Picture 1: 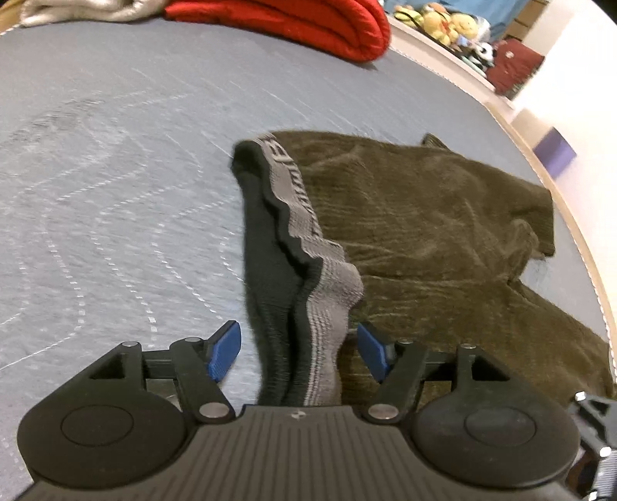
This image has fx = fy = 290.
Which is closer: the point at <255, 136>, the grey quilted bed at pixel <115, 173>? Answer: The grey quilted bed at pixel <115, 173>
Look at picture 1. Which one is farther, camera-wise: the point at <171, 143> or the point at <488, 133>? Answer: The point at <488, 133>
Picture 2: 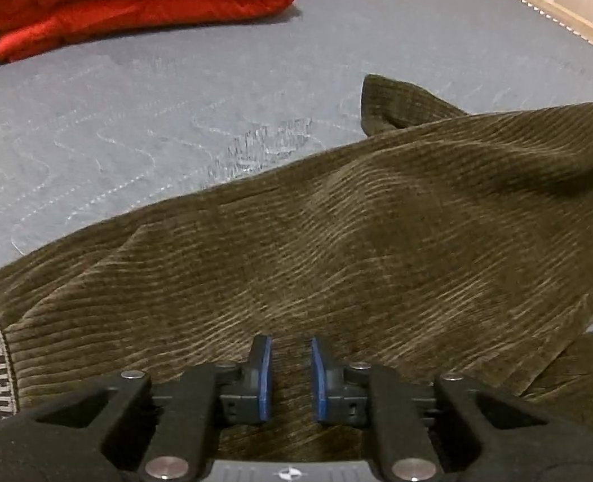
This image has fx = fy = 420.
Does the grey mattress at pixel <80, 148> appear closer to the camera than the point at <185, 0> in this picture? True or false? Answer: True
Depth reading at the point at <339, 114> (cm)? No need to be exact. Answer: 45 cm
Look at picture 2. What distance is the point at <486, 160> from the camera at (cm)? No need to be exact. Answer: 28 cm
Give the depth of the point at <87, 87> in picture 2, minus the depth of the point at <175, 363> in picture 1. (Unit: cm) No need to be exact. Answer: 41 cm
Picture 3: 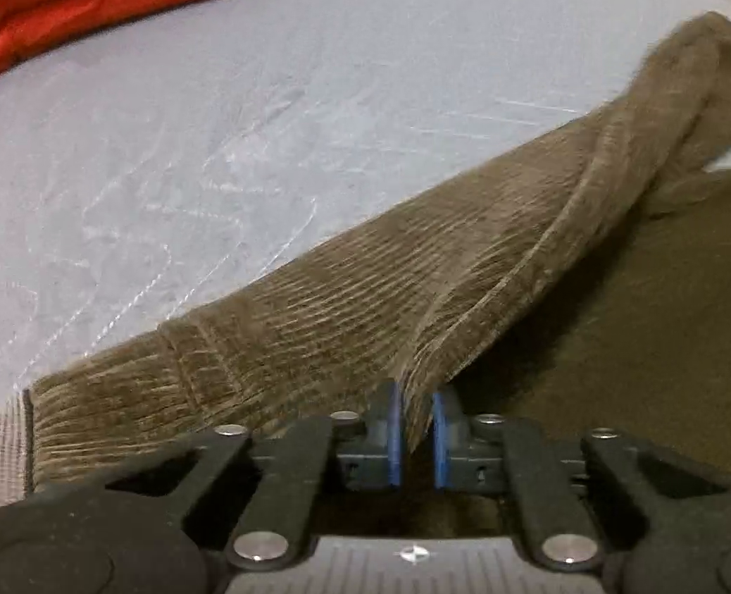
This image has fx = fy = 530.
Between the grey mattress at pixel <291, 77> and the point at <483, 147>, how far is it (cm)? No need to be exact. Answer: 21 cm
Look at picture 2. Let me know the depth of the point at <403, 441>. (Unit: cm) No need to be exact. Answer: 7 cm
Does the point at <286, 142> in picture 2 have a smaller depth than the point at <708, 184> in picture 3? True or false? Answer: False
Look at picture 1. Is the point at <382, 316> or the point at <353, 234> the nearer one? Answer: The point at <382, 316>
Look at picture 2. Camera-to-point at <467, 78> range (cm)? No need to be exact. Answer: 55 cm
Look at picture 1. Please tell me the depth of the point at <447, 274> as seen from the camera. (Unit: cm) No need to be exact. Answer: 27 cm
